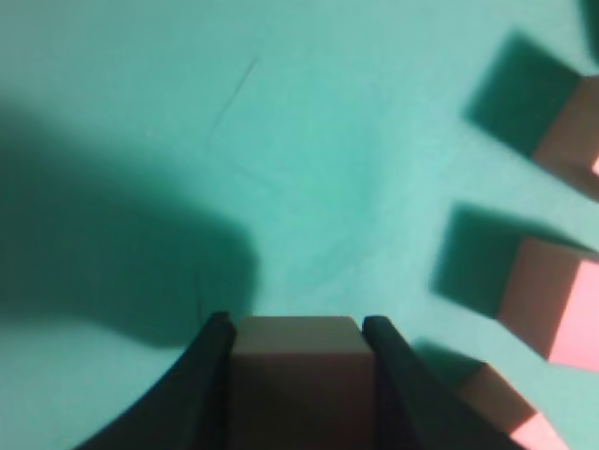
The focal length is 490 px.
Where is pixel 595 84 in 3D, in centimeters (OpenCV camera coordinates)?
(8.8, -4.2, 14.5)

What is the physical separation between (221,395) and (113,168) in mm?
79

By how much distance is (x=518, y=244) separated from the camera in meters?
0.16

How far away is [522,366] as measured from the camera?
0.17m

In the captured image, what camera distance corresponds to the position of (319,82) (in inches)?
5.81

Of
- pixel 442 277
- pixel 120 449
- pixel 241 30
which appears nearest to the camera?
pixel 120 449

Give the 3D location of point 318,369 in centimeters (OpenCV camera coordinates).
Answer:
(0.4, 2.9, 10.0)

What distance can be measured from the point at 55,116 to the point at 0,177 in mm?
24

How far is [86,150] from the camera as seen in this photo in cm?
14.6

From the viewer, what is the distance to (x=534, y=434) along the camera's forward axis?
14.4 cm

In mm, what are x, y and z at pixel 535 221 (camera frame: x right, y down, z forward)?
(77, -1, 163)

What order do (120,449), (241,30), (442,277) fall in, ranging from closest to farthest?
(120,449) < (241,30) < (442,277)

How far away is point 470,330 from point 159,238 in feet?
0.35

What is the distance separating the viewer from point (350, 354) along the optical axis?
0.10 m

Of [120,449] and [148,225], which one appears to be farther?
[148,225]

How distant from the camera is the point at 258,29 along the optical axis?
14.3cm

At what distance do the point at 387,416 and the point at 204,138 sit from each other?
0.09 meters

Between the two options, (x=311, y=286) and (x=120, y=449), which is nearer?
(x=120, y=449)

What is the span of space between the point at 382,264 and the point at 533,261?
1.82 inches

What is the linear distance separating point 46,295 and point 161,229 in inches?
1.58

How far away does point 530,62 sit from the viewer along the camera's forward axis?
0.15m

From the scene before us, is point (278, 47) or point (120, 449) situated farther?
point (278, 47)

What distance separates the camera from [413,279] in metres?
0.16
